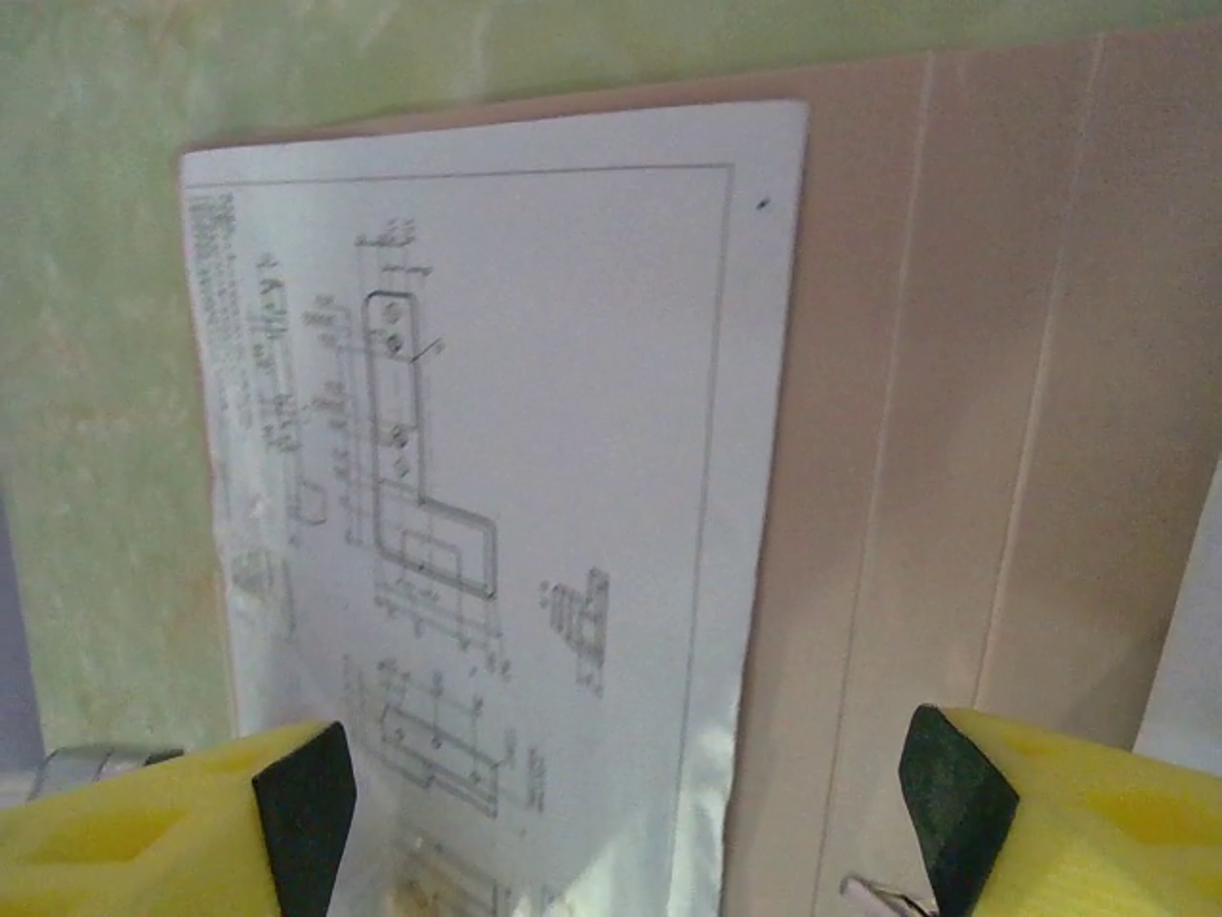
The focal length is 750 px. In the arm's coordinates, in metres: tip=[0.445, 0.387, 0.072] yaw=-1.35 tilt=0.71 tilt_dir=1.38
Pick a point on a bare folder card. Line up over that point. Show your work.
Bare folder card: at (957, 381)
Going straight down, the gripper lands at: (806, 622)
Offset right in the image ~ 0.024 m
Offset up in the image ~ 0.043 m
Image right, in the arm's axes = (cos(yaw), sin(yaw)) = (cos(-1.35), sin(-1.35)) = (0.219, -0.976)
Image up, in the arm's axes = (-sin(yaw), cos(yaw)) = (0.976, 0.219)
Move = offset right * image right + offset up * image up = 0.024 * (0.219, -0.976) + 0.043 * (0.976, 0.219) = (0.047, -0.014) m
Target = tip + move = (0.445, 0.387) + (0.047, -0.014) = (0.492, 0.373) m
Distance to move = sqrt(0.047**2 + (-0.014)**2) = 0.049 m
Lined up already (within 0.02 m)? 0.049 >= 0.02, so no
